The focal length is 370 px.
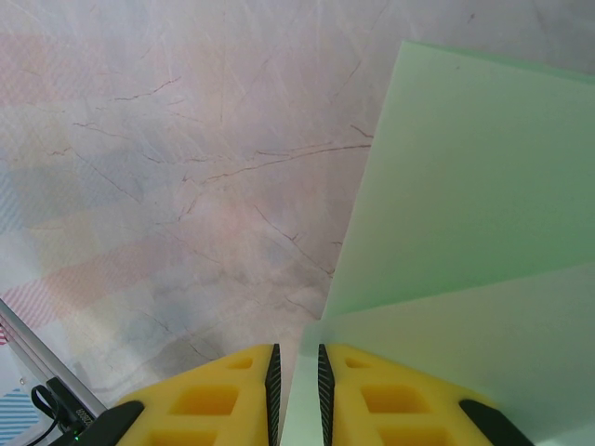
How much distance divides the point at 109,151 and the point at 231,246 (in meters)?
0.078

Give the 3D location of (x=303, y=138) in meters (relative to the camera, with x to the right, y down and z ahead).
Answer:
(0.003, -0.022, 0.094)

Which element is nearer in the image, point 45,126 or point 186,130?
point 186,130

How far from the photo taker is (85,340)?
28.5 cm

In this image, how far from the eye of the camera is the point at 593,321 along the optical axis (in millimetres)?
62

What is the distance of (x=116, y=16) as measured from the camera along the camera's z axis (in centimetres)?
12.4

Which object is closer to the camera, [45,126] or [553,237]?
[553,237]

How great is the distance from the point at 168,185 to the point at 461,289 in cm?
10.8

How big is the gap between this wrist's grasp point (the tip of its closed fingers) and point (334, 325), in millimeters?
14

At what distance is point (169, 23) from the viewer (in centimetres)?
11.0

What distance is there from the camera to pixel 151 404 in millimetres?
62

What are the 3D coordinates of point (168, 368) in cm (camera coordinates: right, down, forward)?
(-6.8, 7.9, 19.9)

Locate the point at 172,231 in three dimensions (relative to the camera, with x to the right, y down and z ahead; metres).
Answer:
(-0.049, 0.003, 0.149)

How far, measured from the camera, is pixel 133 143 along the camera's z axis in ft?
0.475

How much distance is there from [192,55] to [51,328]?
1.137 ft

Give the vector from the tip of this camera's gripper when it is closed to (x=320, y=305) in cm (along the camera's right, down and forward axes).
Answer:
(0.7, -1.1, 1.7)

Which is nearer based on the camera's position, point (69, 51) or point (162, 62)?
point (162, 62)

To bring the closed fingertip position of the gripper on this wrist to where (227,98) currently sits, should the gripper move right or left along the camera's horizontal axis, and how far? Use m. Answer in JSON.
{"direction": "left", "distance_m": 0.020}

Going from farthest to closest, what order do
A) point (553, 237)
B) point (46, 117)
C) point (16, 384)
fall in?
point (16, 384), point (46, 117), point (553, 237)

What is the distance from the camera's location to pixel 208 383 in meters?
0.070

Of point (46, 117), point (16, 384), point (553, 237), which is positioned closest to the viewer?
point (553, 237)

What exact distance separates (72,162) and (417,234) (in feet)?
0.598

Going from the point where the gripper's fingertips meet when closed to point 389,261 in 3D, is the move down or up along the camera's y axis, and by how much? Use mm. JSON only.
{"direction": "up", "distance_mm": 27}

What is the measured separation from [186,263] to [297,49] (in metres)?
0.097

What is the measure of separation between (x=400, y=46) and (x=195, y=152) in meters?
0.075

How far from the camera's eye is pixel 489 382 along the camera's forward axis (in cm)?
7.4

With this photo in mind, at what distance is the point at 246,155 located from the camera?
0.354 feet
